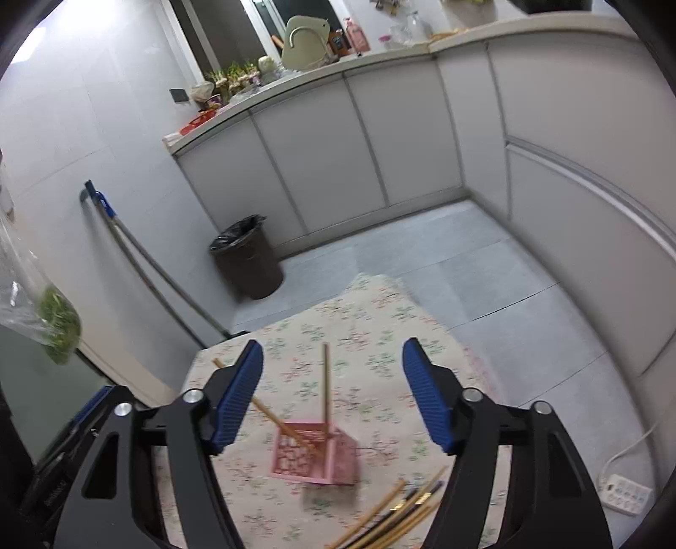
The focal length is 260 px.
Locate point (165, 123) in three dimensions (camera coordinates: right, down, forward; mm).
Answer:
(-787, -727, 866)

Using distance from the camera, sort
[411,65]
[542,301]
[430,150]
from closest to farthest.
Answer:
1. [542,301]
2. [411,65]
3. [430,150]

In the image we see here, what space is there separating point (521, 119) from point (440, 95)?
1.582 feet

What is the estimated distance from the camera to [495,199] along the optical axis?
0.851 m

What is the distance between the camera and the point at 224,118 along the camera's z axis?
0.841 metres

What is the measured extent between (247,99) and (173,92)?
2.030 ft

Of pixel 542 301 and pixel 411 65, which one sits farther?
pixel 411 65

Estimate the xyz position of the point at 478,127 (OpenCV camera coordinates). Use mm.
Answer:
(534, -557, 729)

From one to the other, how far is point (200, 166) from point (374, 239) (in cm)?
86.4

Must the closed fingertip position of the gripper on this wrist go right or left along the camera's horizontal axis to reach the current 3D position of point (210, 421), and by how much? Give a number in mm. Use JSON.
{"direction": "left", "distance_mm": 41}

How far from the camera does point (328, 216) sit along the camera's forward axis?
117.8 cm

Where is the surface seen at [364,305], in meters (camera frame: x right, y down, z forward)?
(0.059, 0.051, 0.492)

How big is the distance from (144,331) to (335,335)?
56.9 cm

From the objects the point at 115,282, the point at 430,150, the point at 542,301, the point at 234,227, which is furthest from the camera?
the point at 234,227

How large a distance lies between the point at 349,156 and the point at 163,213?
2.561ft

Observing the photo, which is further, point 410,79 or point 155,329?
point 410,79

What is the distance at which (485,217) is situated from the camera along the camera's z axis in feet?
3.292

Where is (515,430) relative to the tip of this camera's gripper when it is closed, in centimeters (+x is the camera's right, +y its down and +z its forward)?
(5.8, 1.3, -7.0)

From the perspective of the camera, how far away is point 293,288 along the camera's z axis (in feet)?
3.646

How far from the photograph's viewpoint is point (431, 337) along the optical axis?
15.86 inches

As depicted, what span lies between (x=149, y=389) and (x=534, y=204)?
1156 millimetres

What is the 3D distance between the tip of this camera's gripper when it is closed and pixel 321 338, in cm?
35.5

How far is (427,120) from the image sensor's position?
0.904 metres

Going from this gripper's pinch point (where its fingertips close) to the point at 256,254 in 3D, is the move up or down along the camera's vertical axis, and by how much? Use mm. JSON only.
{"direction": "up", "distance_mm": 134}

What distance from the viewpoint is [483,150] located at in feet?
2.565

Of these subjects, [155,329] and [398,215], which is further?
[398,215]

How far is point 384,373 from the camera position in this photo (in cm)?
37.5
